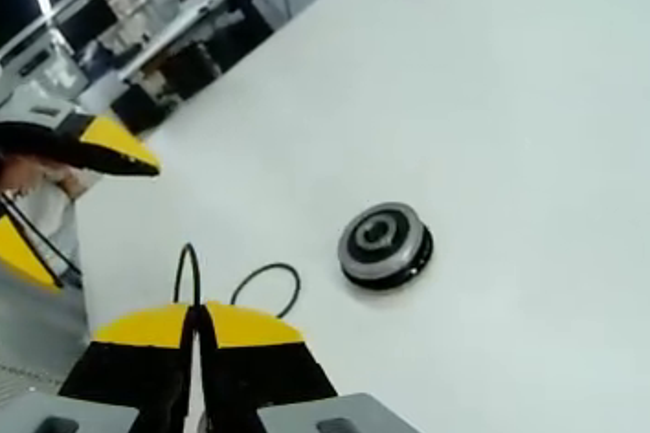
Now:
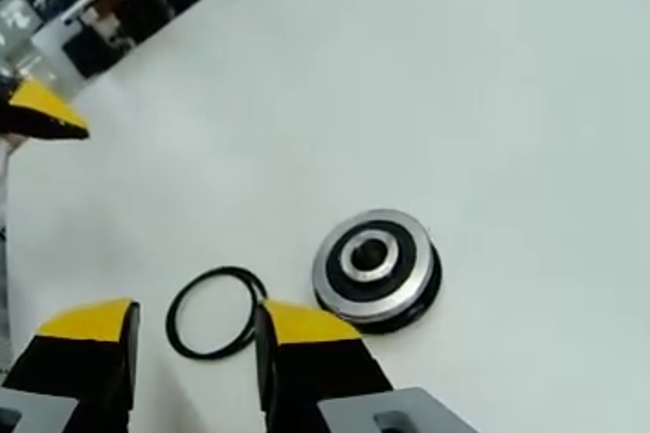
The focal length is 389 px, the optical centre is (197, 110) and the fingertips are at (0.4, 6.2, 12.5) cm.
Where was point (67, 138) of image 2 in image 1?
[138, 175]
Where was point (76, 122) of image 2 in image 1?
[146, 158]
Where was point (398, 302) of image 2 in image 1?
[396, 262]
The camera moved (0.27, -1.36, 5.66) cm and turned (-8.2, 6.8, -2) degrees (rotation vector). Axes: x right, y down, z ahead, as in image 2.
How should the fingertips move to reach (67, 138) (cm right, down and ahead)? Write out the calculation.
Same point in image 1: (138, 175)
Lens distortion: too large to triangulate
Estimated depth: about 19.4 cm
Right of the camera: about -6.8 cm
Down from the camera: about 1.5 cm
From the fingertips = (right, down, depth) - fingertips = (-6.8, 1.5, 19.4) - (0.4, 6.2, 12.5) = (-7.2, -4.7, 6.9) cm
Would closing now pinch that exact spot? no
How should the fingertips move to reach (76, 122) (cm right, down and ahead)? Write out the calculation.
Same point in image 1: (146, 158)
Lens distortion: too large to triangulate
Estimated depth: about 18.9 cm
Right of the camera: about -6.1 cm
Down from the camera: about 0.6 cm
From the fingertips = (right, down, depth) - fingertips = (-6.1, 0.6, 18.9) - (0.4, 6.2, 12.5) = (-6.5, -5.6, 6.4) cm
Would closing now pinch that exact spot? no
